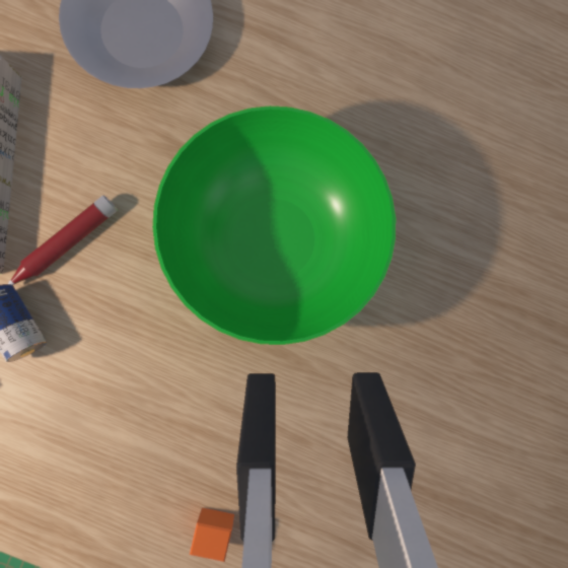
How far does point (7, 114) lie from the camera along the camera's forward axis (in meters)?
0.36

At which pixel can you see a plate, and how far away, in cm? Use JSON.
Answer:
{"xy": [136, 38], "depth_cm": 38.7}

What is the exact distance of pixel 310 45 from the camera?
40.0cm

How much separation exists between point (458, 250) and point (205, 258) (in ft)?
0.82

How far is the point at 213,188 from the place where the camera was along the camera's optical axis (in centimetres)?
36.1

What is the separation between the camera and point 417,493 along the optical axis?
365mm

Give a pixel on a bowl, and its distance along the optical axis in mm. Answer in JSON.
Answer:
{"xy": [274, 225], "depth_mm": 377}

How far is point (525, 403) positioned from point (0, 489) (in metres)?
0.49

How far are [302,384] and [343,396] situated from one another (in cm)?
4.0

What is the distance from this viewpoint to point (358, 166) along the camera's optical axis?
339 mm

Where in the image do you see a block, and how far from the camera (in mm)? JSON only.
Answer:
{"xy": [212, 535], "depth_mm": 324}

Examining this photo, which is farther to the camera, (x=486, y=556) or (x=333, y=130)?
(x=486, y=556)

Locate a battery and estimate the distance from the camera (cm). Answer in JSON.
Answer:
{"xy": [16, 327], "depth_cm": 33.1}

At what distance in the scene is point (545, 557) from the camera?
0.36m

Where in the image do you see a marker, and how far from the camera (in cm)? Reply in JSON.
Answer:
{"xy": [64, 239], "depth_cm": 35.2}

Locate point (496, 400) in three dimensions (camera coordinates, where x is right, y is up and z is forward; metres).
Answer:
(0.205, -0.112, 0.376)

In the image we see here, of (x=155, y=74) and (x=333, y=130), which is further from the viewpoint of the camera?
(x=155, y=74)

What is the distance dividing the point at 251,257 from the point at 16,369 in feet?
0.78

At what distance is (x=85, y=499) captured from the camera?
1.146 ft

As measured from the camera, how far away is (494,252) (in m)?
0.39

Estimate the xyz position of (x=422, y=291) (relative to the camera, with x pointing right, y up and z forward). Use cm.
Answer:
(13.6, -0.7, 38.2)

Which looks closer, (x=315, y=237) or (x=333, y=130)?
(x=333, y=130)
